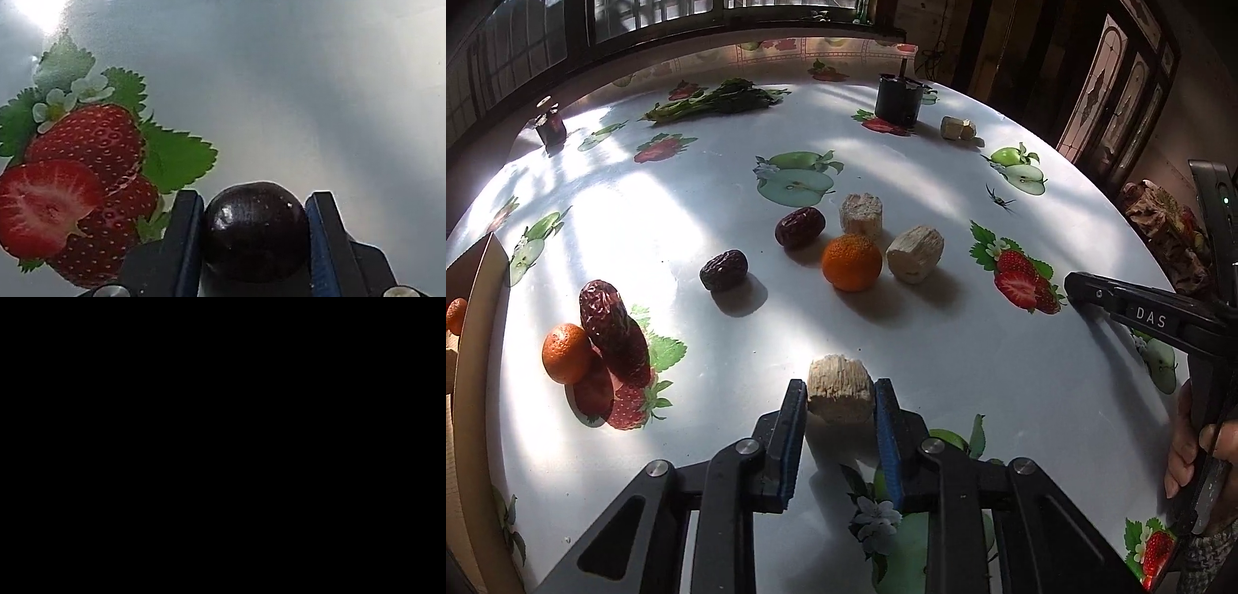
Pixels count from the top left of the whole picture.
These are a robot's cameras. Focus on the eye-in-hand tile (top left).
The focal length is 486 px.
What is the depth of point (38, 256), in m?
0.13
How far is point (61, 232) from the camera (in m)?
0.13
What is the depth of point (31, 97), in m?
0.16
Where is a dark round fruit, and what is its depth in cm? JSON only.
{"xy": [256, 231], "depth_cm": 10.7}
